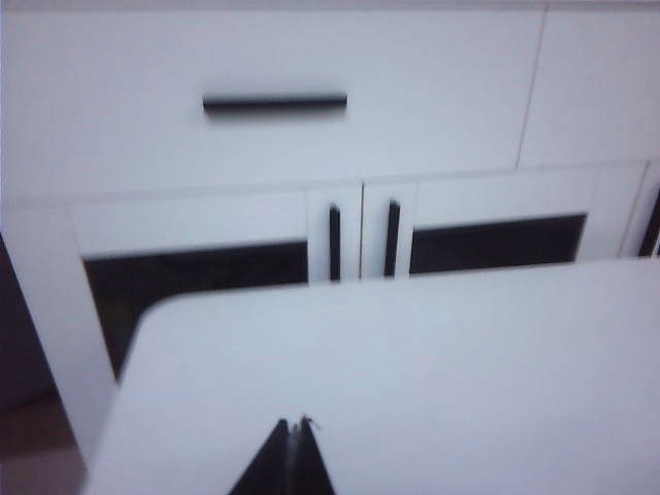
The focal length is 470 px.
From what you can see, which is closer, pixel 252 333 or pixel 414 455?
pixel 414 455

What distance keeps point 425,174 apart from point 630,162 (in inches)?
11.50

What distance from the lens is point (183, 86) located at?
471mm

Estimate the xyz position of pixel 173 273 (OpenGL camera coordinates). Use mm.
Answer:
(-200, -30, -567)

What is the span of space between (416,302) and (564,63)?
1.072 ft

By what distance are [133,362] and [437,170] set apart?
1.306ft

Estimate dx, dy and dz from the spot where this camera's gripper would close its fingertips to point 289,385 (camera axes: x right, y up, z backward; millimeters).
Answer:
(-35, -84, -322)

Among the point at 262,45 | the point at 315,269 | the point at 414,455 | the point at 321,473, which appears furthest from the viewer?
the point at 315,269

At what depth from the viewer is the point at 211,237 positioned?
555 mm

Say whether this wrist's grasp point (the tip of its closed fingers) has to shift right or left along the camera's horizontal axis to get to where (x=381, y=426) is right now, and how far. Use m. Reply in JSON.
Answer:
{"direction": "right", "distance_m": 0.043}

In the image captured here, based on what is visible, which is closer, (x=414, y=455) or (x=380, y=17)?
(x=414, y=455)

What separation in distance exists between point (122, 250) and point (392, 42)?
1.238ft

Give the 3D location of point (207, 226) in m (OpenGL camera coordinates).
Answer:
(-0.153, 0.026, -0.547)

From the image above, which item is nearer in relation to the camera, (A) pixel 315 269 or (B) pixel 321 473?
(B) pixel 321 473

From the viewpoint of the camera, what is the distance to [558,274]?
59.2cm

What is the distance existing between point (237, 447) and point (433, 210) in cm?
37.3

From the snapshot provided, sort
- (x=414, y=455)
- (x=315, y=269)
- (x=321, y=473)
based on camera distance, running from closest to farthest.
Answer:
(x=321, y=473)
(x=414, y=455)
(x=315, y=269)

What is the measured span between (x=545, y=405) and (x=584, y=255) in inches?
14.59

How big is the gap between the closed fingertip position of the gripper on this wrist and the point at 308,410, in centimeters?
31.2

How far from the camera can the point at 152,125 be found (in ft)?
1.581

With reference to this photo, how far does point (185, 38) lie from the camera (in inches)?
17.80

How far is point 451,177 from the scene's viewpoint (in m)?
0.586

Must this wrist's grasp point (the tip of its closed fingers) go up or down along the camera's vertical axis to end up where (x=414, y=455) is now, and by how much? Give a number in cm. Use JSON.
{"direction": "down", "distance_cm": 11.8}

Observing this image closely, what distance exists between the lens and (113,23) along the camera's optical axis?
1.423 ft

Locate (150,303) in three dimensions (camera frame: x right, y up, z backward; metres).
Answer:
(-0.233, -0.068, -0.580)

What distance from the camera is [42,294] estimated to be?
1.777 feet

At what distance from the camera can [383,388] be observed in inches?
16.36
